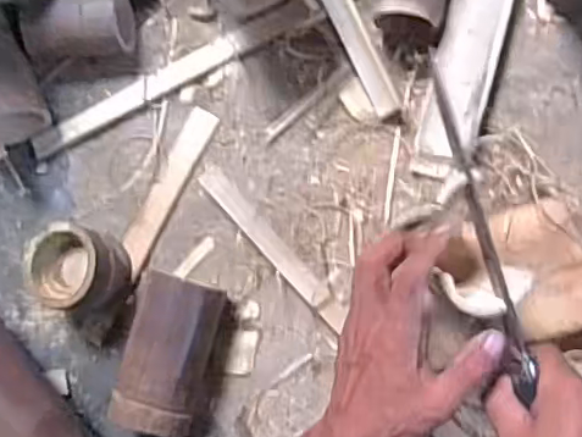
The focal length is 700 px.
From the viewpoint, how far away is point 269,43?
2.211 feet

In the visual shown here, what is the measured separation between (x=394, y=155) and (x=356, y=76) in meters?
0.081

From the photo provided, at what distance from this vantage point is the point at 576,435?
417mm

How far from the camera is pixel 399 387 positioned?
453 millimetres

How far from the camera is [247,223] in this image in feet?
2.134

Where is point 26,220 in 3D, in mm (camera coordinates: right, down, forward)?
(-259, 4, 701)

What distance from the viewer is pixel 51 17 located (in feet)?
2.196

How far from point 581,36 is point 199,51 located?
0.351 m

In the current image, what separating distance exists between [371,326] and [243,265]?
208 mm

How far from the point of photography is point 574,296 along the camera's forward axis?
1.875 ft

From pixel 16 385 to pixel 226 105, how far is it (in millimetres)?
312

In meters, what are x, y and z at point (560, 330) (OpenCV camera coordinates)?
(0.225, 0.093, 0.567)

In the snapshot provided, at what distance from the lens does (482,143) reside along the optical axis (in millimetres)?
617

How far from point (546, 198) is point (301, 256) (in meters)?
0.219

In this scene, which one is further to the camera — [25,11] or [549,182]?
[25,11]

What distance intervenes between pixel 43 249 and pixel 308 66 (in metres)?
0.293

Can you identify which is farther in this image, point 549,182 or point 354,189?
point 354,189

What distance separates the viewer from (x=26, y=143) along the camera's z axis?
2.301ft

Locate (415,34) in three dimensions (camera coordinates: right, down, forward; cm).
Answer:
(11.3, -16.3, 64.0)

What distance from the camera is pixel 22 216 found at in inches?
27.64
